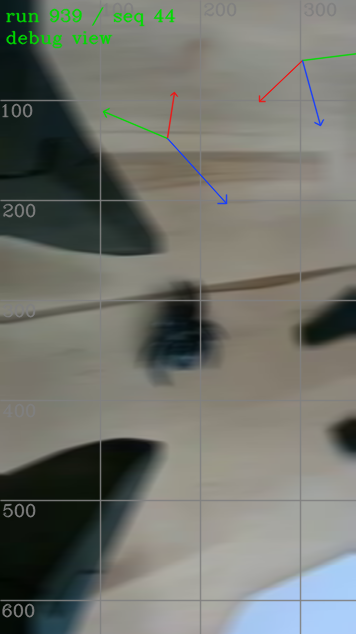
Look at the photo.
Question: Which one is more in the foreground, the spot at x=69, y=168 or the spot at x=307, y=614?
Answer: The spot at x=69, y=168

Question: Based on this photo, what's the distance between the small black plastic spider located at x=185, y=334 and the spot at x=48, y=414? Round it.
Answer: 0.05m

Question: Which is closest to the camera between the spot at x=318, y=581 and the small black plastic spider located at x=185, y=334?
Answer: The small black plastic spider located at x=185, y=334

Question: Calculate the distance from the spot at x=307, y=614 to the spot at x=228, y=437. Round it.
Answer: 0.08m

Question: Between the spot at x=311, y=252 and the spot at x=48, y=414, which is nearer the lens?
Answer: The spot at x=48, y=414

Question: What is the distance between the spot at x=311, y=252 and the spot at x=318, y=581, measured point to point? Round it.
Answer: 0.12m

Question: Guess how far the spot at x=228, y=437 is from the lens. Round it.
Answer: 0.16m

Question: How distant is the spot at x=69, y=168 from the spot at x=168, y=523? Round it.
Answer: 0.12m

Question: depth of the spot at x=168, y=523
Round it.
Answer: 0.15m

